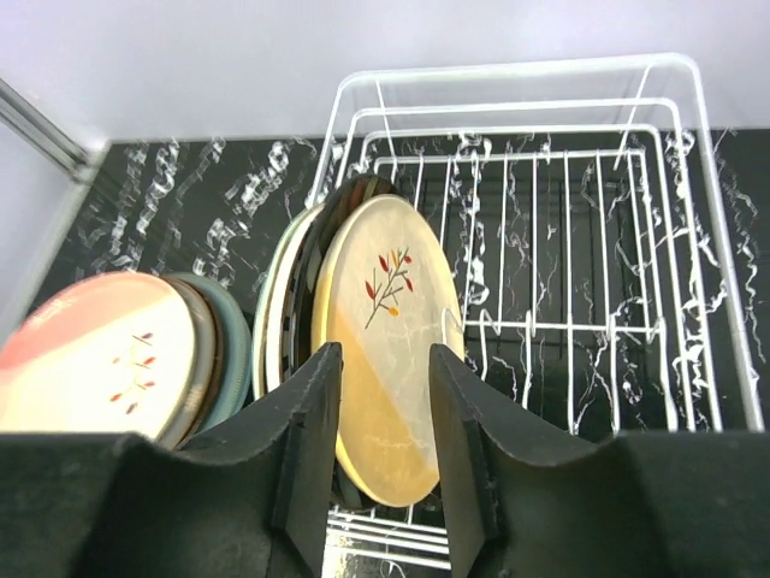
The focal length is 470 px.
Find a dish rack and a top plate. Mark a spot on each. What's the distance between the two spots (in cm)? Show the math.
Dish rack: pixel (562, 181), depth ≈ 49.3 cm
Top plate: pixel (386, 285), depth ≈ 31.7 cm
Gap in the image plane ≈ 21.5 cm
Depth gap = 49.3 − 31.7 = 17.6 cm
Distance = √(gap in the image plane² + depth gap²) = √(21.5² + 17.6²) = 27.8 cm
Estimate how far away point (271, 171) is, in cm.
57.9
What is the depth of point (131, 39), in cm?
49.0
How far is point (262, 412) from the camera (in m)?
0.091
